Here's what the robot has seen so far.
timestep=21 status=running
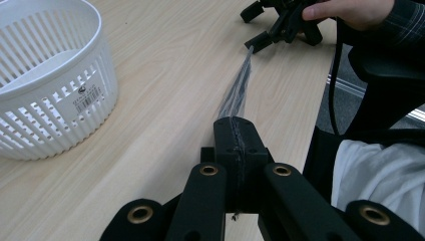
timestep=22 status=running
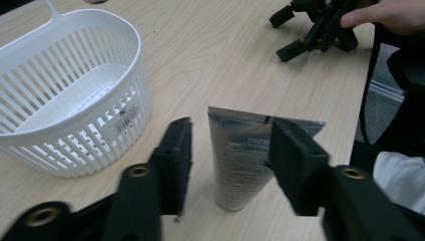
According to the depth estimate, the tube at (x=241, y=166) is 0.14 m from the camera.
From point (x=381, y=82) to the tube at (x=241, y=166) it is 1.51 m.
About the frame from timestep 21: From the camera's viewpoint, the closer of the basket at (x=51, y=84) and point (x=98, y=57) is the basket at (x=51, y=84).
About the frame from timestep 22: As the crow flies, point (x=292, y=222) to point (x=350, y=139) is 0.14 m.
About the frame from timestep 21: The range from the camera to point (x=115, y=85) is 0.26 m.
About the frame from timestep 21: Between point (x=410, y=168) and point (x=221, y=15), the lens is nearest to point (x=410, y=168).
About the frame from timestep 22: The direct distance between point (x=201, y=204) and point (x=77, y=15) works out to 0.24 m.
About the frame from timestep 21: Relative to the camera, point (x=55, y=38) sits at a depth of 0.26 m.
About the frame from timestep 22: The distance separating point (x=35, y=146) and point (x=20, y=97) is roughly 0.09 m.
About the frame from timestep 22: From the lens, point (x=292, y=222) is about 0.22 m away.
